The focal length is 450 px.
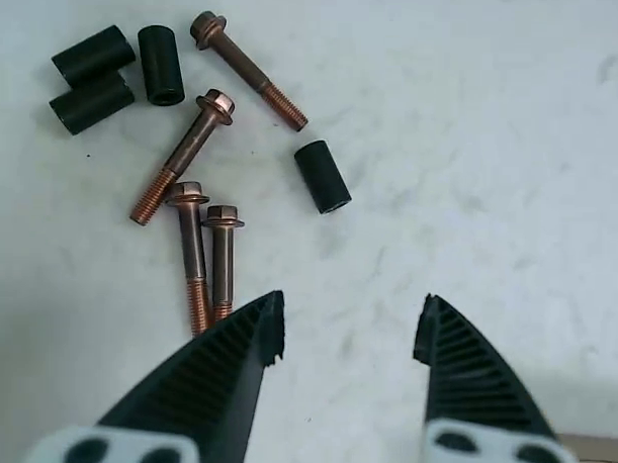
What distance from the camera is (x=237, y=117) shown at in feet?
0.775

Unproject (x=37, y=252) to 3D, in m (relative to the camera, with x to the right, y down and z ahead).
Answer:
(-0.127, 0.010, 0.217)

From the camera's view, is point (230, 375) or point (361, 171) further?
point (361, 171)

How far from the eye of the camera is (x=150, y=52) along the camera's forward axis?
22.3 cm

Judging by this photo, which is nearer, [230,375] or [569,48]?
[230,375]

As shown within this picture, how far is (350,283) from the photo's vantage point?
235 mm

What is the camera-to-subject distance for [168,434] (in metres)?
0.080

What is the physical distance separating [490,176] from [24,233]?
0.241 metres

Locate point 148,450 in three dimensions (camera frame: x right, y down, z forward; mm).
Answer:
(-26, 35, 74)

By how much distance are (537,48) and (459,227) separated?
0.402 ft

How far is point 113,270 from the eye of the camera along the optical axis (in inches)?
8.56

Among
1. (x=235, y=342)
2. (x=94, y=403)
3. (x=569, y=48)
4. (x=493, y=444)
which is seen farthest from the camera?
(x=569, y=48)

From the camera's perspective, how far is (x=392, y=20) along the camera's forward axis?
0.845 ft

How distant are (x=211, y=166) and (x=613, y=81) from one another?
24.8cm

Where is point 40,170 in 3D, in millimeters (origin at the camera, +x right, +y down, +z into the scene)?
(-129, -29, 221)

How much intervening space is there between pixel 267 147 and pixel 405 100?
0.082 metres

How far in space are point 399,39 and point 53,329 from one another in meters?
0.230

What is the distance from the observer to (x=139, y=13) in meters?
0.235

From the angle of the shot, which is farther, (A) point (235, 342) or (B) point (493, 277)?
(B) point (493, 277)

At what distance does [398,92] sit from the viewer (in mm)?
252

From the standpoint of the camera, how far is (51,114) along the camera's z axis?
22.5 centimetres

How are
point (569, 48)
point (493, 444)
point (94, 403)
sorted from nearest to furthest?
point (493, 444) < point (94, 403) < point (569, 48)

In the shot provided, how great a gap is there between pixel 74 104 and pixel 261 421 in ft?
0.569
